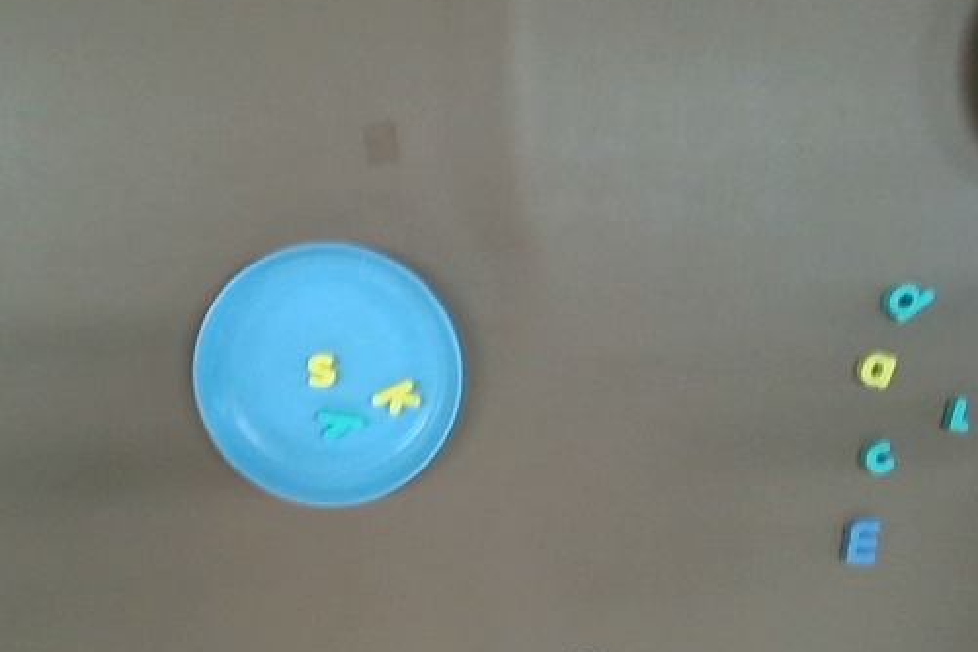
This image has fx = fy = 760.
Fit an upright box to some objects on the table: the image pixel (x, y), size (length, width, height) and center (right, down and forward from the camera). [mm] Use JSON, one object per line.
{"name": "blue plate", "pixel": [326, 373], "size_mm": [193, 193, 19], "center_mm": [-120, 37, 562]}

